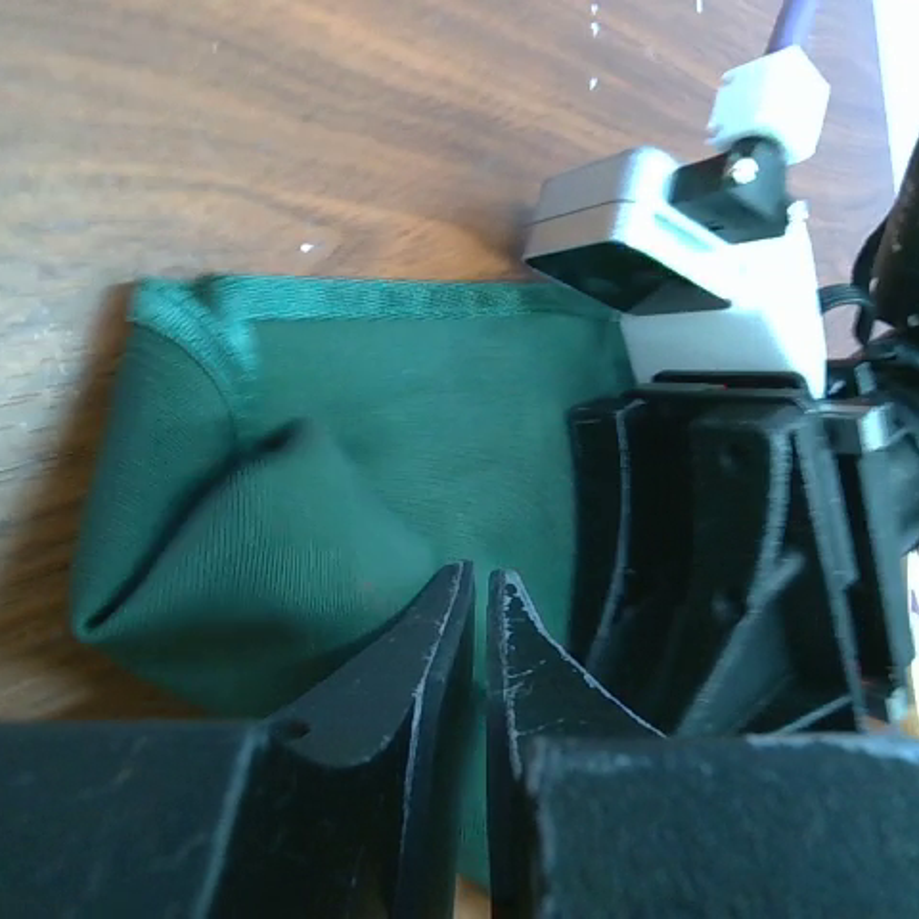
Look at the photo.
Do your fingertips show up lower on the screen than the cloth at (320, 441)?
yes
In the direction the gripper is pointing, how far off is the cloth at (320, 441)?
0.009 m
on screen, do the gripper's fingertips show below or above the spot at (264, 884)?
above
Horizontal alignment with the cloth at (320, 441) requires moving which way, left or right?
left
